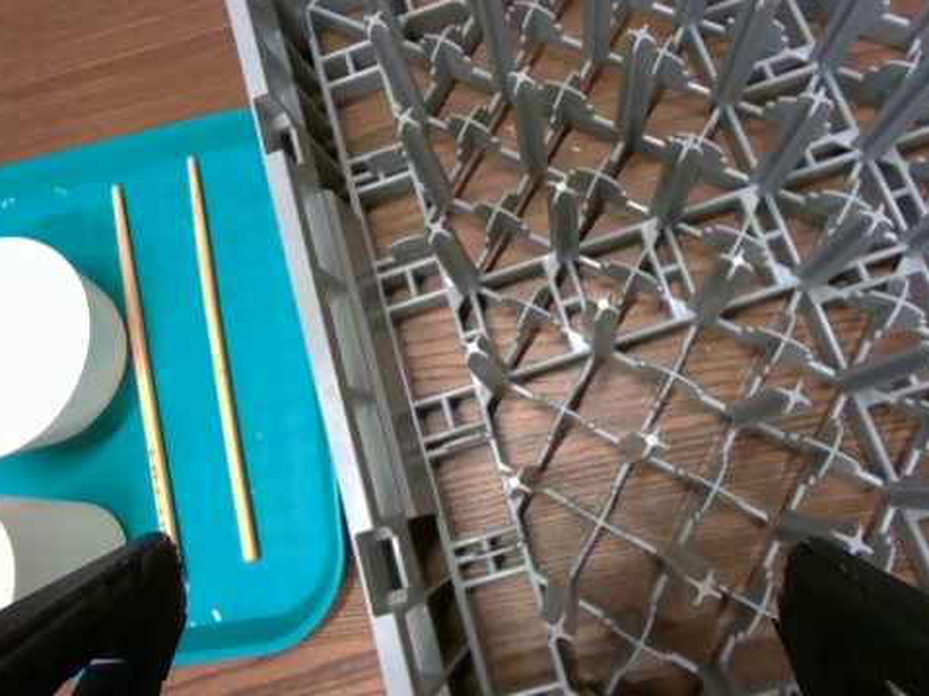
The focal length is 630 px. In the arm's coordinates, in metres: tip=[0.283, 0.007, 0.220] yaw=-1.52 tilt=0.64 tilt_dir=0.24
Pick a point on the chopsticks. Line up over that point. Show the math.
Chopsticks: at (218, 347)
Spot straight below the gripper: (542, 504)
Error right in the picture ≈ -0.180 m
Error up in the picture ≈ 0.082 m
Picture right, in the arm's axes = (cos(yaw), sin(yaw)) = (cos(-1.52), sin(-1.52)) = (0.051, -0.999)
Picture up, in the arm's axes = (-sin(yaw), cos(yaw)) = (0.999, 0.051)
Move = error right × picture right + error up × picture up = -0.180 × (0.051, -0.999) + 0.082 × (0.999, 0.051) = (0.073, 0.184) m
New position = tip + move = (0.283, 0.007) + (0.073, 0.184) = (0.356, 0.191) m
Distance to move = √(0.073² + 0.184²) = 0.198 m
Lined up before moving (within 0.02 m)? 0.198 ≥ 0.02, so no
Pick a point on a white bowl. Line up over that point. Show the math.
White bowl: at (0, 347)
Spot straight below the gripper: (542, 504)
Error right in the picture ≈ -0.280 m
Error up in the picture ≈ 0.075 m
Picture right, in the arm's axes = (cos(yaw), sin(yaw)) = (cos(-1.52), sin(-1.52)) = (0.051, -0.999)
Picture up, in the arm's axes = (-sin(yaw), cos(yaw)) = (0.999, 0.051)
Move = error right × picture right + error up × picture up = -0.280 × (0.051, -0.999) + 0.075 × (0.999, 0.051) = (0.061, 0.284) m
New position = tip + move = (0.283, 0.007) + (0.061, 0.284) = (0.344, 0.291) m
Distance to move = √(0.061² + 0.284²) = 0.290 m
Lined up before moving (within 0.02 m)? 0.290 ≥ 0.02, so no
